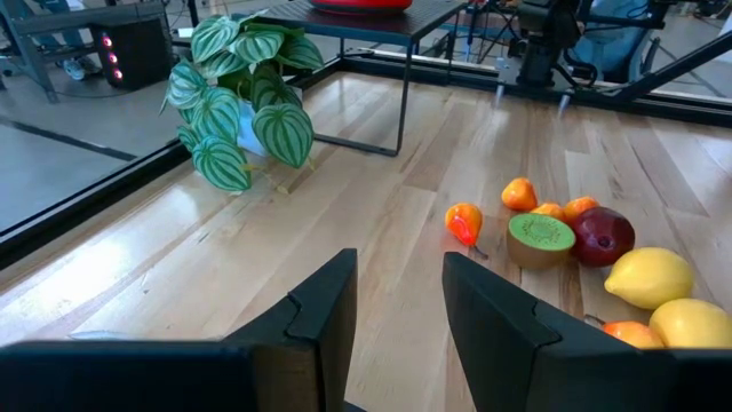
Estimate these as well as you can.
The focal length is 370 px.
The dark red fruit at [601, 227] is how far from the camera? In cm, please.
28.6 cm.
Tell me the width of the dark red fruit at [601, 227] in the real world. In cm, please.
4.1 cm.
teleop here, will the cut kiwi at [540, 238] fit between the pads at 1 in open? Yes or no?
No.
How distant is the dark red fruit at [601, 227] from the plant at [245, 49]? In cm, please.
35.0 cm.
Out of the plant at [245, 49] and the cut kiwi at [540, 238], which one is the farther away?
The plant.
